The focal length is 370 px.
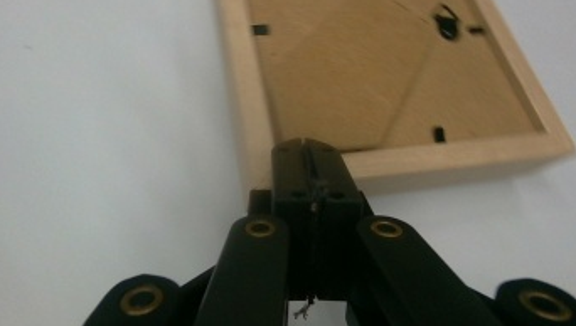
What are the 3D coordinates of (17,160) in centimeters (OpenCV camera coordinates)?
(-9.6, -0.1, 12.3)

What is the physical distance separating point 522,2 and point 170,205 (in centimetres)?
23.1

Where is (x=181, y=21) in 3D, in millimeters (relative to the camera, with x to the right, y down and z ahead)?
(-49, -65, 163)

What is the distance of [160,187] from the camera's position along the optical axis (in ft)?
0.431

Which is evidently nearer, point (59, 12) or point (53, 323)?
point (53, 323)

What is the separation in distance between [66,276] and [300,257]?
8.3 cm

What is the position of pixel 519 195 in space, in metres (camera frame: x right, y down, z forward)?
(0.100, 0.014, 0.164)

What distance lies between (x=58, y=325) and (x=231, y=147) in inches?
3.22

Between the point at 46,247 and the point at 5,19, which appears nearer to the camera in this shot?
the point at 46,247

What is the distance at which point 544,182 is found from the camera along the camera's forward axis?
17.0 centimetres

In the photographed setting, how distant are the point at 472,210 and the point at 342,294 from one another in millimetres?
100

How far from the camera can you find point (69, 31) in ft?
0.485

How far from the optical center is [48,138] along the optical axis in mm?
129

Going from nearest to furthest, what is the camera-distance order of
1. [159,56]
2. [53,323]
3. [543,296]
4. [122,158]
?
1. [543,296]
2. [53,323]
3. [122,158]
4. [159,56]

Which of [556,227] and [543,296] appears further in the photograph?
[556,227]

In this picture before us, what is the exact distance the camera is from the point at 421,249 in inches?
2.66

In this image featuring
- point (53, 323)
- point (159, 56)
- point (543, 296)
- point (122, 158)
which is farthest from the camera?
point (159, 56)

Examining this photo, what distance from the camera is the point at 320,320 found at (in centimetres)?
11.8

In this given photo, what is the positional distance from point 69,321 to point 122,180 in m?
0.048

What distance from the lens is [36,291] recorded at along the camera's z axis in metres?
0.110

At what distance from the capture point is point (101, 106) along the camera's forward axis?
0.138 meters

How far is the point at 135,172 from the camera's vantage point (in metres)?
0.131

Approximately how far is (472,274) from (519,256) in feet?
0.078
